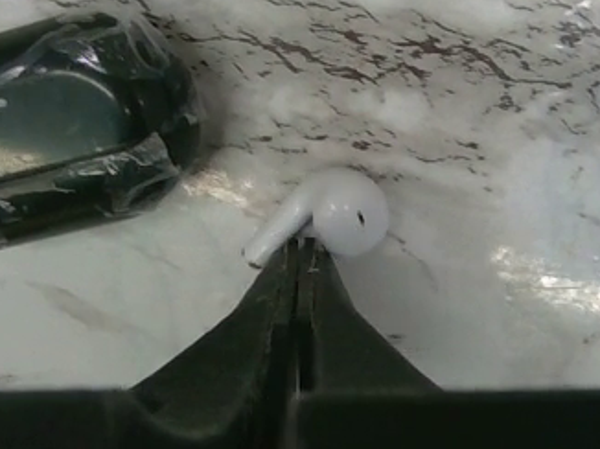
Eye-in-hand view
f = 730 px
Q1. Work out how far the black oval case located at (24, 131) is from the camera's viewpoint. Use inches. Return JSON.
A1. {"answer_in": 5.0}

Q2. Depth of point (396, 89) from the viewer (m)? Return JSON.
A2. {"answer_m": 0.140}

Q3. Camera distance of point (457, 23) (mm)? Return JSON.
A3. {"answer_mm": 134}

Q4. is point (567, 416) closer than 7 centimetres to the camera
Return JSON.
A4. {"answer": true}

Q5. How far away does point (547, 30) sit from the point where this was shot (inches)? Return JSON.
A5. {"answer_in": 5.2}

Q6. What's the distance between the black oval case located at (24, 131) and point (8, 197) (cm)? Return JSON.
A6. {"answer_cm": 1.3}

